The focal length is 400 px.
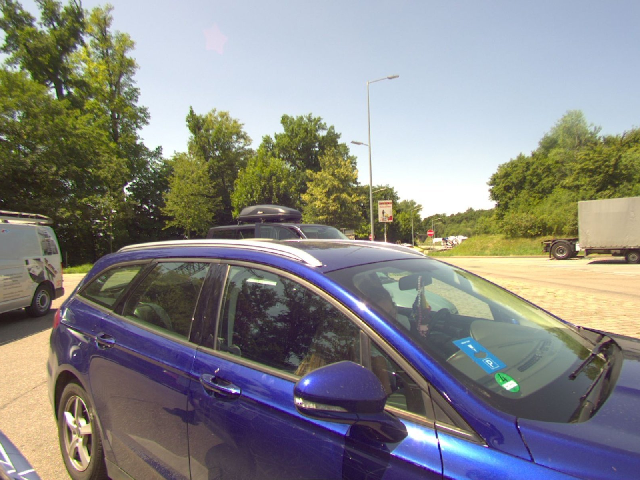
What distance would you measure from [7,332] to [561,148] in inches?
1975

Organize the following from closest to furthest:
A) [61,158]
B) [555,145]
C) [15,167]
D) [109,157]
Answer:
[15,167] → [61,158] → [109,157] → [555,145]

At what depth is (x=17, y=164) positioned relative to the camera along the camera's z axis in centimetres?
2286

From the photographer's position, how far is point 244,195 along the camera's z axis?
34.5 metres

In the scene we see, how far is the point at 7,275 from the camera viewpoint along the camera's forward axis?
7.16 m

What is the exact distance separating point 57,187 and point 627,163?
4511 cm

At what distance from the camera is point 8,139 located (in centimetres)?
2760

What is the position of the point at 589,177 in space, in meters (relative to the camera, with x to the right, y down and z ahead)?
(25.10, -5.68, 37.82)

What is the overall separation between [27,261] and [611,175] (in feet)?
139

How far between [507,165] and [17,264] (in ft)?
173

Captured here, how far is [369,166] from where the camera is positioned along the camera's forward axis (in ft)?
89.2

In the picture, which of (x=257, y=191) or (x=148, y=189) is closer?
(x=257, y=191)

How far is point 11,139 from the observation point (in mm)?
26632

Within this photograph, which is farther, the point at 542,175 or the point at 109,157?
the point at 542,175

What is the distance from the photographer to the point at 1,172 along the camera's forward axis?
25821 mm

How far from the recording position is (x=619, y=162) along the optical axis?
36.0m

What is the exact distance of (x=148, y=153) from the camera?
140ft

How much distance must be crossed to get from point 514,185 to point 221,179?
33816 millimetres

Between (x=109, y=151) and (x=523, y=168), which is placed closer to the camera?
(x=109, y=151)

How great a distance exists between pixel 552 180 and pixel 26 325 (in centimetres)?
5002

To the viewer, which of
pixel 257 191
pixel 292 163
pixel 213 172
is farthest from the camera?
pixel 292 163

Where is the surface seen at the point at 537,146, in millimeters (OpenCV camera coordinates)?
(31999, -13442, 59671)

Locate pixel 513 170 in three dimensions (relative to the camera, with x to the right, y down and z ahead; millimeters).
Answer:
(22749, -7959, 47538)
